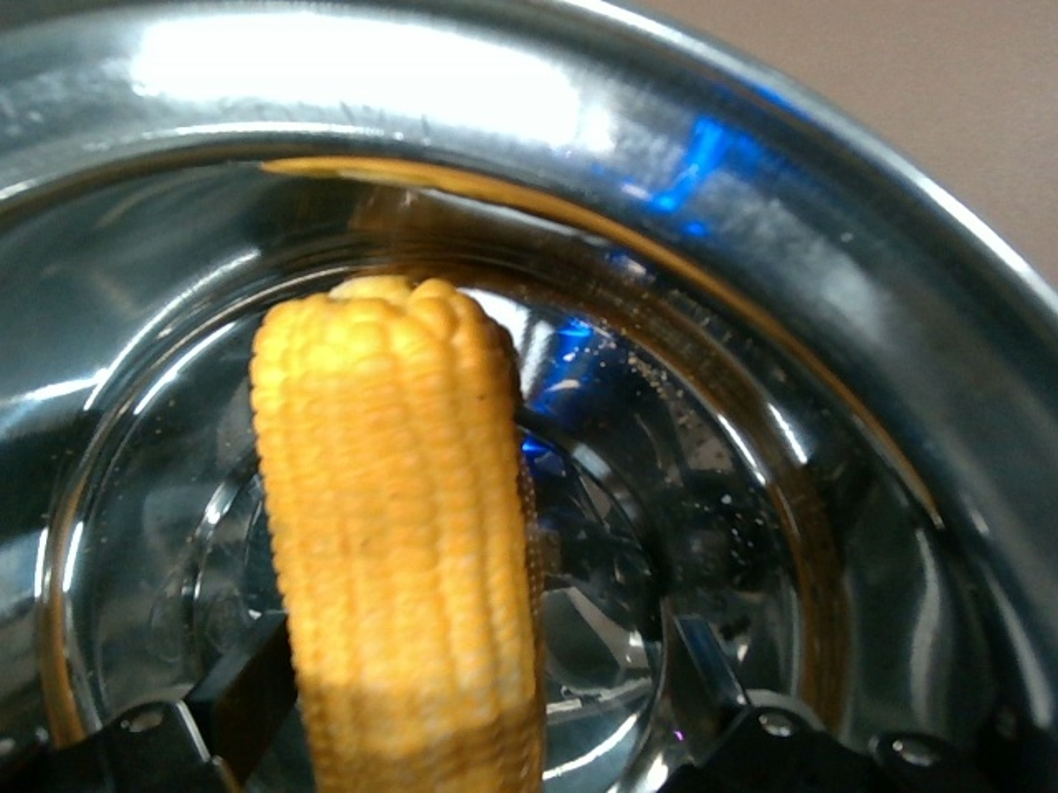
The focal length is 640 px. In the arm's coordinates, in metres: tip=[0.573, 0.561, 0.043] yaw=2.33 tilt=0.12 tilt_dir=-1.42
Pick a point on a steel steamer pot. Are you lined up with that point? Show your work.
Steel steamer pot: at (787, 420)
Going straight down, the gripper lands at: (491, 631)
Gap right in the picture ≈ 0.072 m
Gap up in the picture ≈ 0.054 m
Picture right, in the arm's axes = (cos(yaw), sin(yaw)) = (cos(2.33), sin(2.33)) = (-0.688, 0.725)
Picture up, in the arm's axes = (-sin(yaw), cos(yaw)) = (-0.725, -0.688)
Move = gap right × picture right + gap up × picture up = 0.072 × (-0.688, 0.725) + 0.054 × (-0.725, -0.688) = (-0.089, 0.015) m
New position = tip + move = (0.573, 0.561) + (-0.089, 0.015) = (0.484, 0.576) m
Length of the move = √((-0.089)² + 0.015²) = 0.090 m
Lined up (within 0.02 m)? 0.090 ≥ 0.02, so no
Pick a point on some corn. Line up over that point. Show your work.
Corn: at (384, 380)
Going straight down, the gripper lands at: (491, 631)
Gap right in the picture ≈ -0.012 m
Gap up in the picture ≈ 0.065 m
Picture right, in the arm's axes = (cos(yaw), sin(yaw)) = (cos(2.33), sin(2.33)) = (-0.688, 0.725)
Picture up, in the arm's axes = (-sin(yaw), cos(yaw)) = (-0.725, -0.688)
Move = gap right × picture right + gap up × picture up = -0.012 × (-0.688, 0.725) + 0.065 × (-0.725, -0.688) = (-0.039, -0.053) m
New position = tip + move = (0.573, 0.561) + (-0.039, -0.053) = (0.534, 0.508) m
Length of the move = √((-0.039)² + (-0.053)²) = 0.066 m
Lined up before the move (within 0.02 m)? 0.066 ≥ 0.02, so no
